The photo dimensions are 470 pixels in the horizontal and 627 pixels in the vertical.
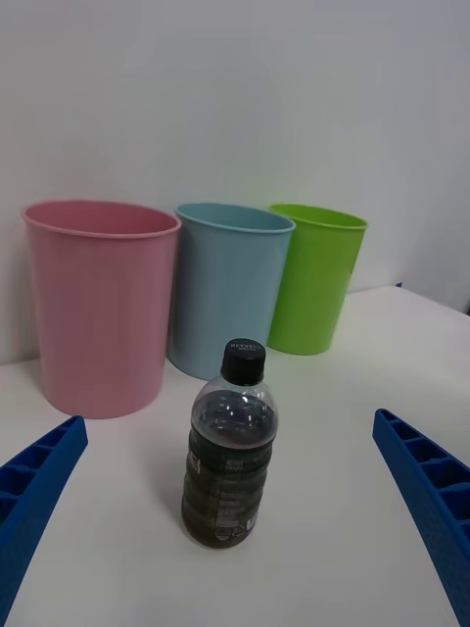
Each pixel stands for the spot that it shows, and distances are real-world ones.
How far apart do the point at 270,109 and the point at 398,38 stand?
11.88 inches

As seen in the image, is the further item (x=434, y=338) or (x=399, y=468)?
(x=434, y=338)

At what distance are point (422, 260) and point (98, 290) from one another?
3.129 ft

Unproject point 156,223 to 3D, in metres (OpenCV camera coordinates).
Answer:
(-0.097, -0.115, 0.480)

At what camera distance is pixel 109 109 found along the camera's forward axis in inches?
18.24

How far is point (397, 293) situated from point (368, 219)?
26.4 cm

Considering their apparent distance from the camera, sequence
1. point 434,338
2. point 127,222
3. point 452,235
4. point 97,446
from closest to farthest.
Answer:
point 97,446
point 127,222
point 434,338
point 452,235

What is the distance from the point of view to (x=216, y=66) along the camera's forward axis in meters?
0.513

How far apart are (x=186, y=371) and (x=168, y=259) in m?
0.199

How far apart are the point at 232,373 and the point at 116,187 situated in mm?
352

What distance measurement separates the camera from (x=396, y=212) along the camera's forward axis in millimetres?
892

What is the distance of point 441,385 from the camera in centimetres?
61.0

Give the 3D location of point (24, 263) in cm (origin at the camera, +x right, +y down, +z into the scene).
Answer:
(-26.4, -6.6, 48.3)

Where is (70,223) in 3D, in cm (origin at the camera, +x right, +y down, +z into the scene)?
(-19.9, -11.2, 46.8)

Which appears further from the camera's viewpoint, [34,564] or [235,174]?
[235,174]

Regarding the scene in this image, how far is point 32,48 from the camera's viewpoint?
40.0cm

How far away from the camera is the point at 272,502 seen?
1.221 feet

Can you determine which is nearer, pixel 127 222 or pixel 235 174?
pixel 127 222

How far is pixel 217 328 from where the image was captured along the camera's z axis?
515 millimetres

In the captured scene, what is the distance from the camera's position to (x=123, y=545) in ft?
1.036

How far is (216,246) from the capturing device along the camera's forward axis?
46.4cm

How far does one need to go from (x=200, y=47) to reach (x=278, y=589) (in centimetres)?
59.7

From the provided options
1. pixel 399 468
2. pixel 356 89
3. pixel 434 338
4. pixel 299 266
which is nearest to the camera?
pixel 399 468
